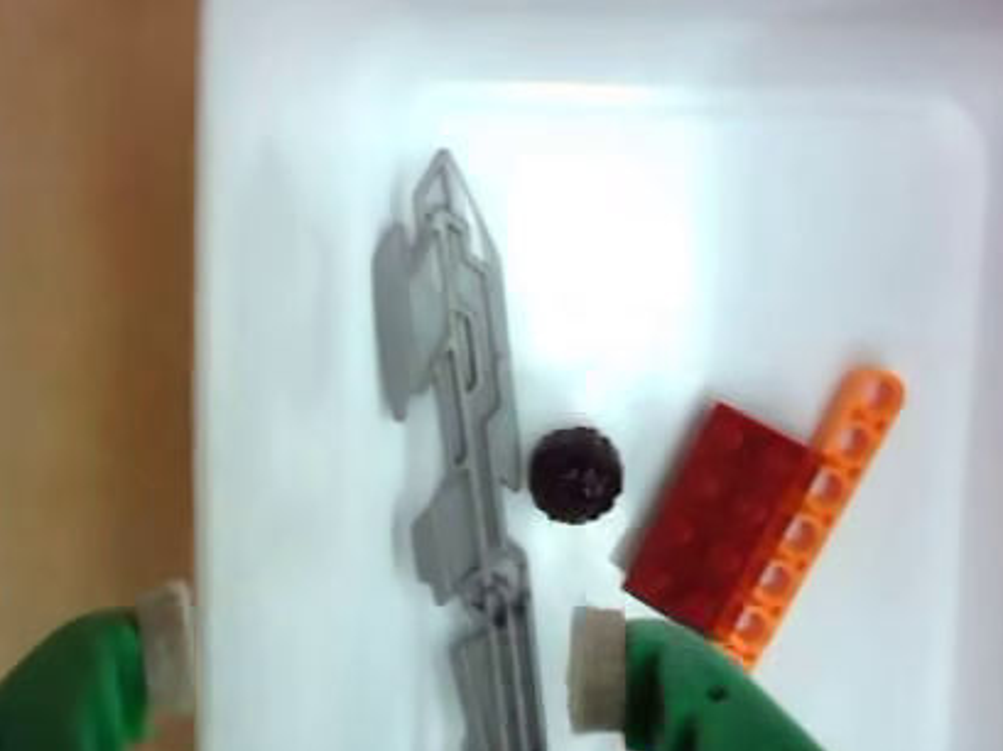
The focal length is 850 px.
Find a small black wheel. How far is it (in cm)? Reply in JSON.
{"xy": [572, 477], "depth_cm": 19.2}
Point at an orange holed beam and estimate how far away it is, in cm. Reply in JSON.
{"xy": [820, 511], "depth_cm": 19.5}
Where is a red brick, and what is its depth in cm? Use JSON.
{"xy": [717, 519], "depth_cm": 19.5}
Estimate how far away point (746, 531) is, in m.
0.196
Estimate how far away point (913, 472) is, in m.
0.202
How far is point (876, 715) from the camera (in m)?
0.212
